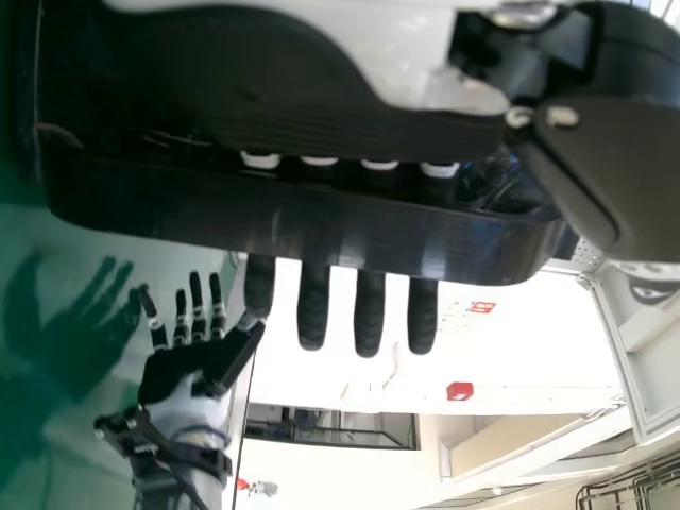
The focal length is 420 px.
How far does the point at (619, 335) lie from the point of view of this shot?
71.2 centimetres

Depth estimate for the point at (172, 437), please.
24.9 centimetres

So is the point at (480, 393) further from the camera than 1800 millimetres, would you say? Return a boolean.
false

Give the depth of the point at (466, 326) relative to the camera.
103.8 centimetres

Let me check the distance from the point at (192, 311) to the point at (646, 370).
78.0 centimetres

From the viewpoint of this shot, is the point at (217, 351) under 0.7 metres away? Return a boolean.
true

